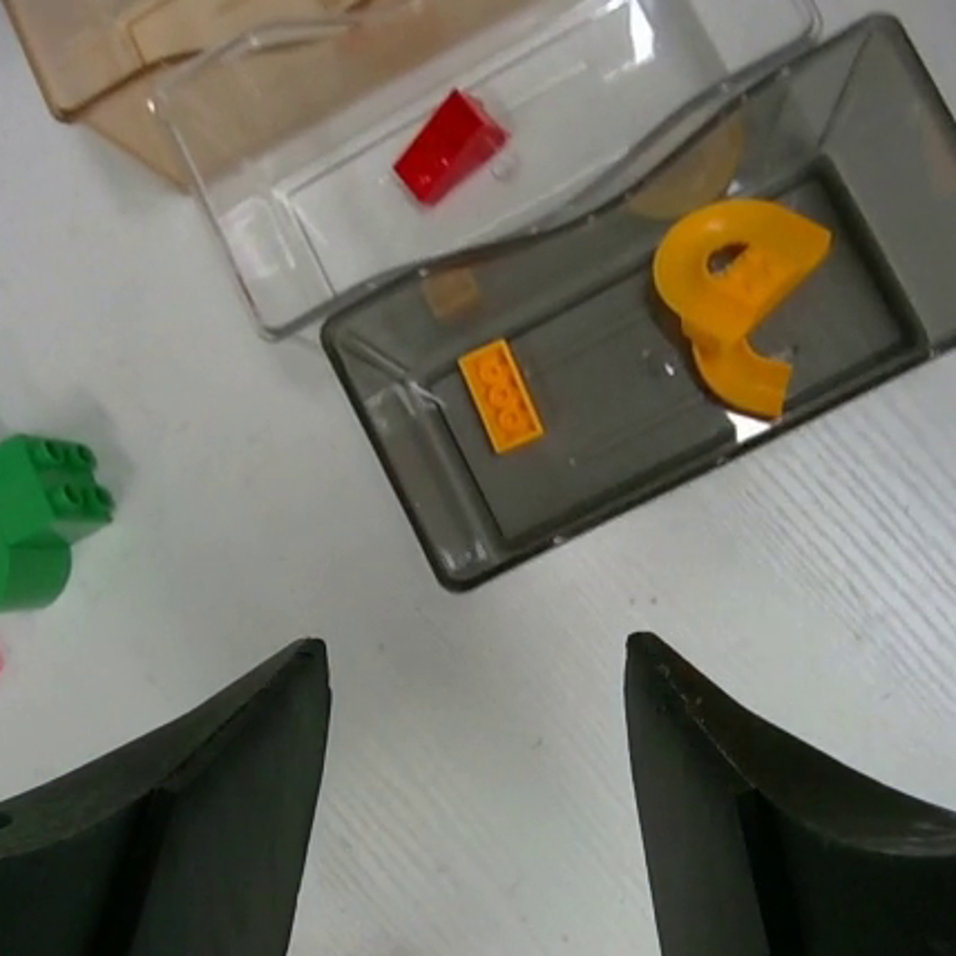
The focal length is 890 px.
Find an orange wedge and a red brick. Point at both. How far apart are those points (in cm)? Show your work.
Orange wedge: at (738, 291), depth ≈ 25.6 cm
Red brick: at (447, 146), depth ≈ 27.2 cm
Offset across the image ≈ 9.9 cm
Depth offset = 27.2 - 25.6 = 1.6 cm
Distance = √(offset across the image² + depth offset²) = √(9.9² + 1.6²) = 10.0 cm
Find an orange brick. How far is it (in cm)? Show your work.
Position in the image: (503, 396)
Edges: (480, 347), (521, 446)
Apparent span = √((521 - 480)² + (446 - 347)²) = 107 px
Real span ≈ 3.4 cm
Distance from the camera = focal length × real span / apparent span = 890 × 3.4 / 107 = 28.3 cm
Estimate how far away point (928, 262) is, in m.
0.242
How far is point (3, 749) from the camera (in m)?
0.317
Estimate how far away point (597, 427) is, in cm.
28.3
